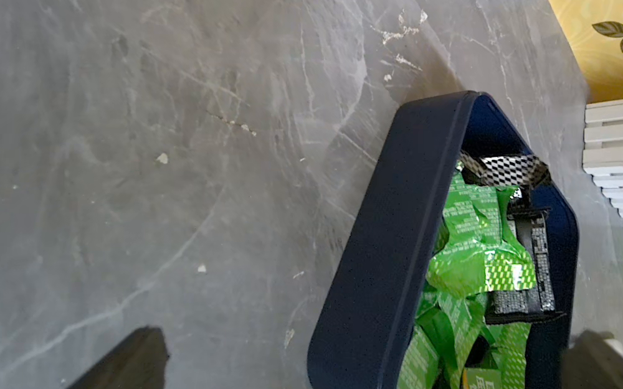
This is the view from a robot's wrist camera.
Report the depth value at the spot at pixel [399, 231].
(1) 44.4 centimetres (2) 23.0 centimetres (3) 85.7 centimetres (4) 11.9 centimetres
2

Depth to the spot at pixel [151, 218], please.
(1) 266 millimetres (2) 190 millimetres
2

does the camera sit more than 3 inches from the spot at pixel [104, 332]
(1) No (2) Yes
2

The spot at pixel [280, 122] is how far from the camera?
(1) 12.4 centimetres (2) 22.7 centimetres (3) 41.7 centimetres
2

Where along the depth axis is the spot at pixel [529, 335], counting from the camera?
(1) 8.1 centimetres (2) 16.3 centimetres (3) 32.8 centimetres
3

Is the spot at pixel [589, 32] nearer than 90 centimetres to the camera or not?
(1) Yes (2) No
1

